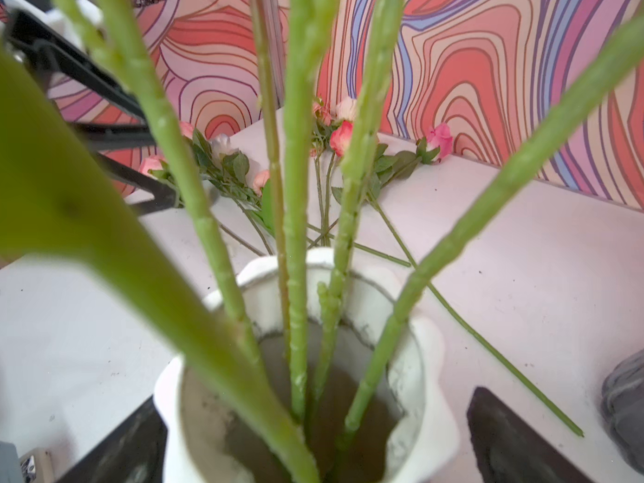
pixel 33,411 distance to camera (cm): 31.5
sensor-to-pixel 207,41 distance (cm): 61.9
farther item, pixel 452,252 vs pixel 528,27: pixel 528,27
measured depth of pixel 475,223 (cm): 6.3
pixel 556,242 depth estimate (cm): 40.8
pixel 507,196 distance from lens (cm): 5.8
